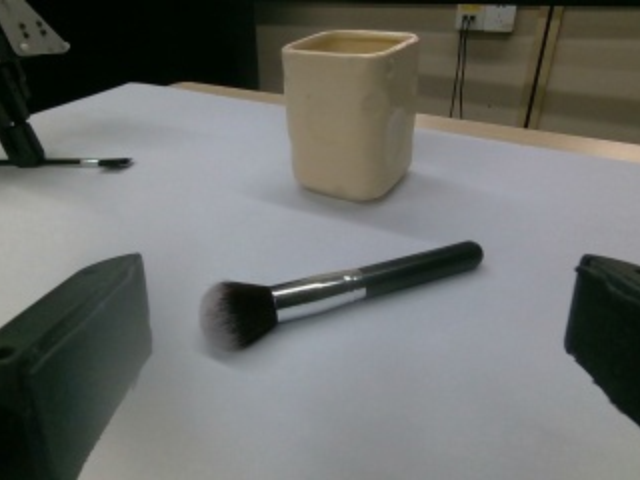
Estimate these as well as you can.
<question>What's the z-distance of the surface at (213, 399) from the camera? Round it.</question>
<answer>20 cm</answer>
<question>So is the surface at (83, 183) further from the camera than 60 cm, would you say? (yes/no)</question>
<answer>no</answer>
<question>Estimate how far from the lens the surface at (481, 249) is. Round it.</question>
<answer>26 cm</answer>
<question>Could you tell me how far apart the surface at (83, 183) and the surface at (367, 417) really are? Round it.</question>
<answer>34 cm</answer>
